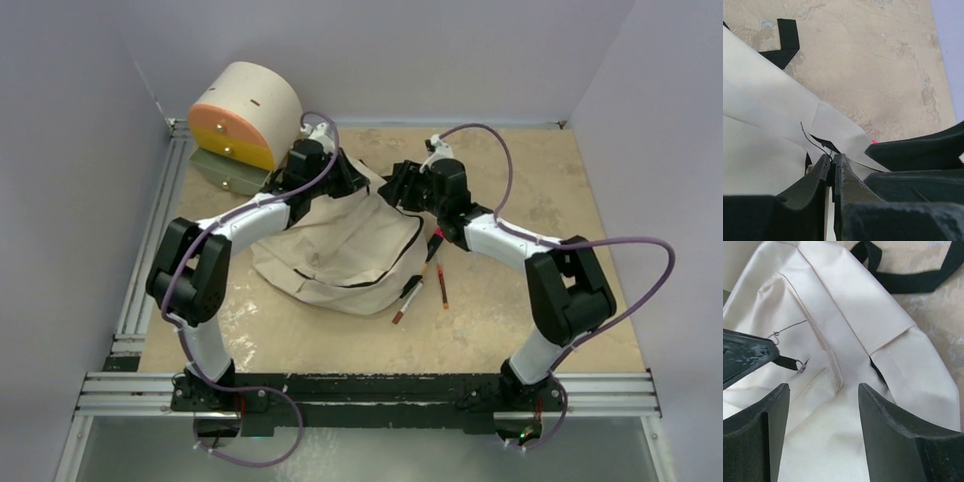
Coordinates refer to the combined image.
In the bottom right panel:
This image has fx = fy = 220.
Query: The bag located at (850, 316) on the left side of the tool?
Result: nope
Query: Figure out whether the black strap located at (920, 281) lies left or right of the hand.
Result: right
